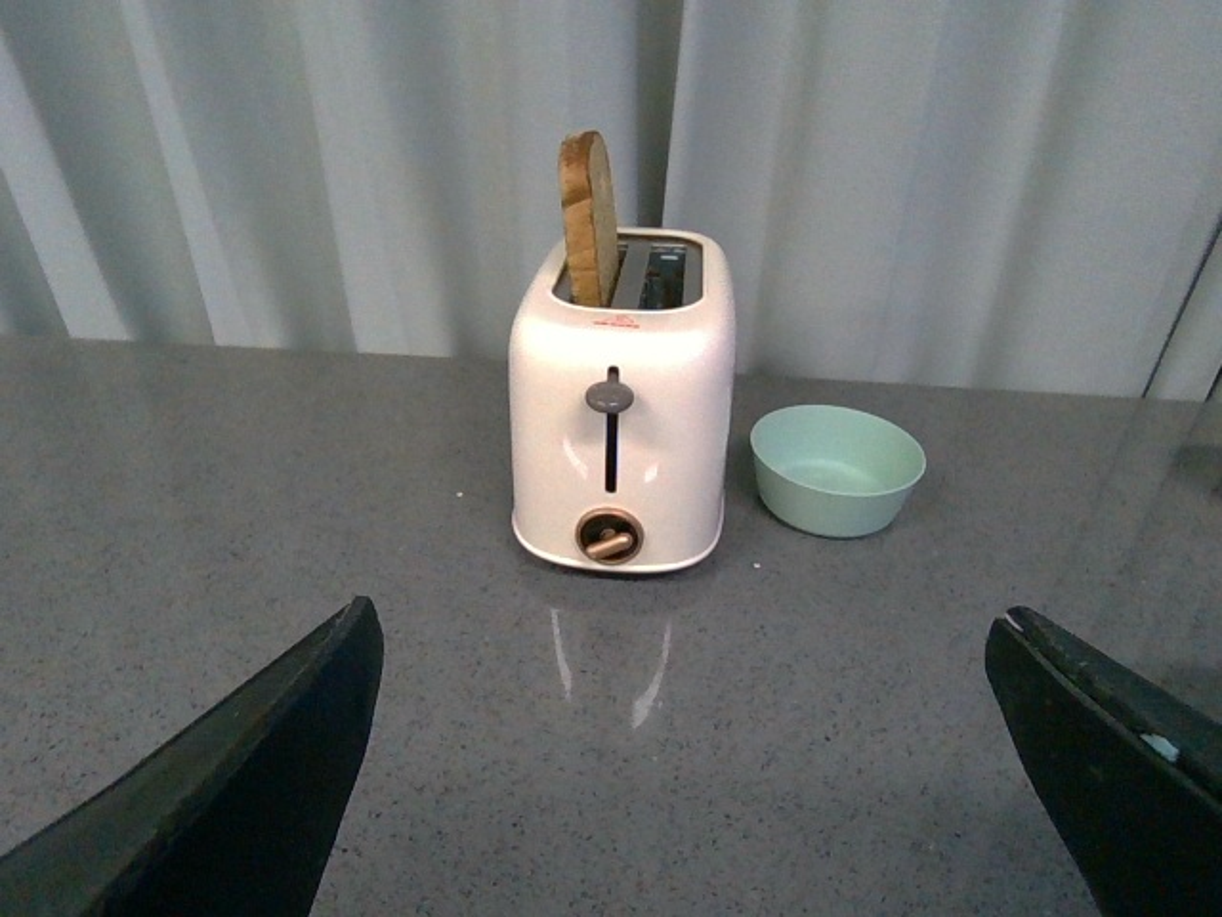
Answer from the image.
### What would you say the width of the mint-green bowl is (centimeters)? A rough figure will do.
12 centimetres

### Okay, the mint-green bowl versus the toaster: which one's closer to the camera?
the toaster

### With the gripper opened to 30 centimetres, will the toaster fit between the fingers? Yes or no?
yes

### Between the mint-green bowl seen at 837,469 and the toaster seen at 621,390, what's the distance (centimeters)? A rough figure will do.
26 centimetres

